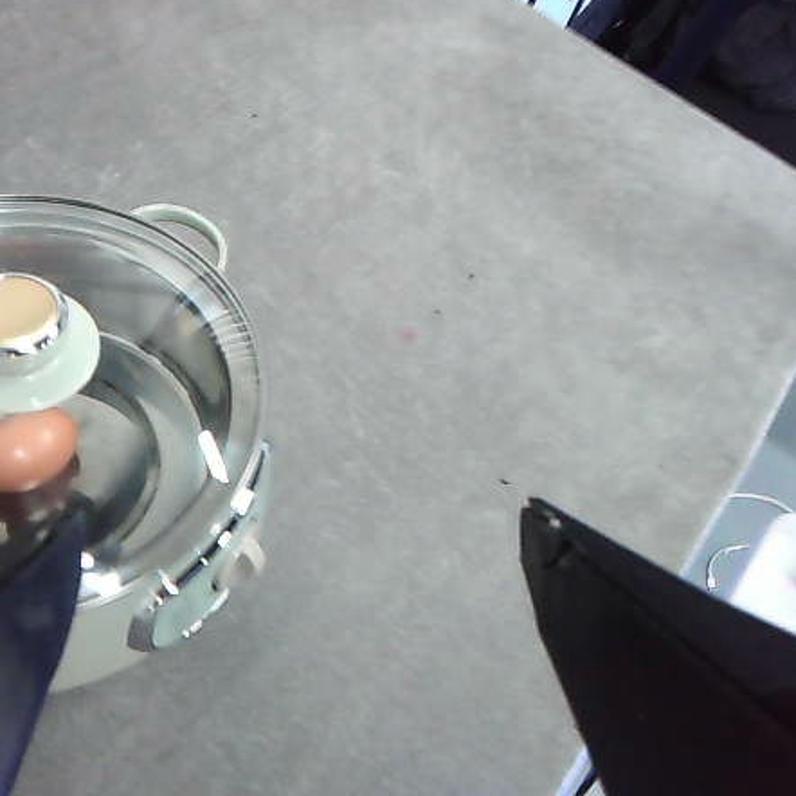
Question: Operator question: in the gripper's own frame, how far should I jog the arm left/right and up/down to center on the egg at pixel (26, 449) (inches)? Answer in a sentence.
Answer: To line the gripper up with the egg at pixel (26, 449) in its own frame, it should move 5.6 in to the left and 4.7 in down.

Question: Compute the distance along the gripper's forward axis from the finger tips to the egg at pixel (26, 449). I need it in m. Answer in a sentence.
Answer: The remaining forward travel before the fingers are even with the egg at pixel (26, 449) is 0.268 m.

